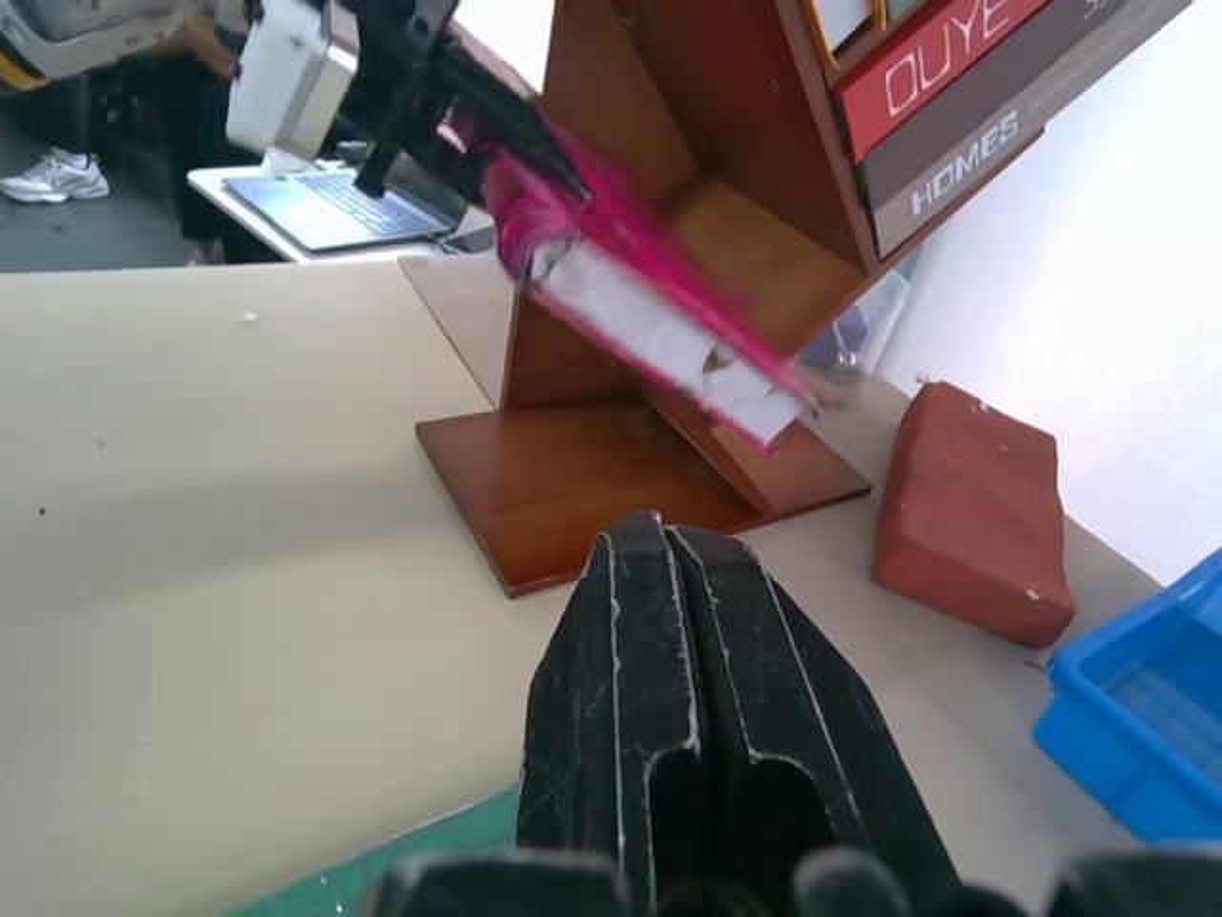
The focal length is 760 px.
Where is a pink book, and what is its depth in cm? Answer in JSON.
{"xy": [554, 253], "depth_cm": 26.5}
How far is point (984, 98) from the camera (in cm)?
33.3
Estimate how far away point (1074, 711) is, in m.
0.37
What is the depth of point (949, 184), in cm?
36.3
